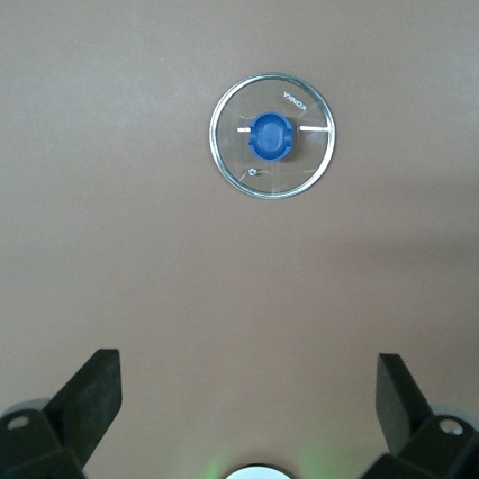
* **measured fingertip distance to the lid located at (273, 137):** 16.2 in.
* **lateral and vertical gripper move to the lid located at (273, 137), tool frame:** Right by 0.2 in and up by 4.9 in.
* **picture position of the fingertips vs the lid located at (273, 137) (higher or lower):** Lower.
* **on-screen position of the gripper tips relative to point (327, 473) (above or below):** Above.
